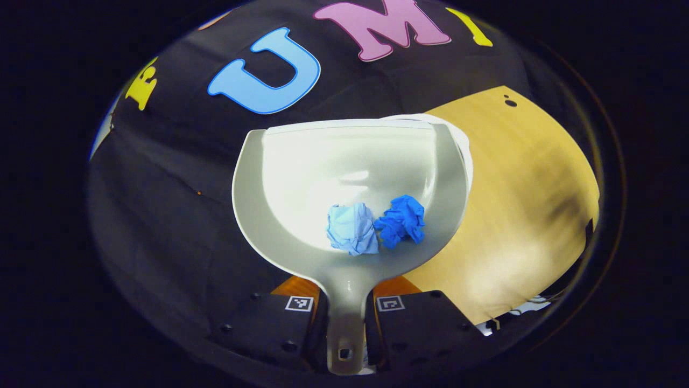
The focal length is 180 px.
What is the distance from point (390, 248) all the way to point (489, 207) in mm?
154

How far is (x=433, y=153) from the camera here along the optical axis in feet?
0.44

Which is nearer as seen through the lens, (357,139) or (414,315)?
(414,315)

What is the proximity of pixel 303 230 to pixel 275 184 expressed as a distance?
0.05 metres

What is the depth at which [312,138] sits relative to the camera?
13.4cm

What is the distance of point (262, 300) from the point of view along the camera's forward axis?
0.216 feet

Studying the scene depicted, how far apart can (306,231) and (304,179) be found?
0.05 metres

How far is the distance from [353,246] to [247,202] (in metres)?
0.09

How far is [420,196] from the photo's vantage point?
0.14 m

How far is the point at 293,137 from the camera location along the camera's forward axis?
135mm

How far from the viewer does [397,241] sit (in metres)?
0.13

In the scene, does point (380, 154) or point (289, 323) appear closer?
point (289, 323)

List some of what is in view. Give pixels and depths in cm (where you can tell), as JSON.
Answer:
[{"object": "dustpan", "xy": [301, 215], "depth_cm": 14.1}, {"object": "bin", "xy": [465, 149]}]

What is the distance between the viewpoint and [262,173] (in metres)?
0.14

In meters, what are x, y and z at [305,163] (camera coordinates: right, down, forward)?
(-0.033, -0.031, 0.139)

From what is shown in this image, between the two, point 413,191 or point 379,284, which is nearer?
point 379,284

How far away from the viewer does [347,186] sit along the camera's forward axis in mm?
141

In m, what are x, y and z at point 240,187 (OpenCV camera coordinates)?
(-0.085, -0.008, 0.122)
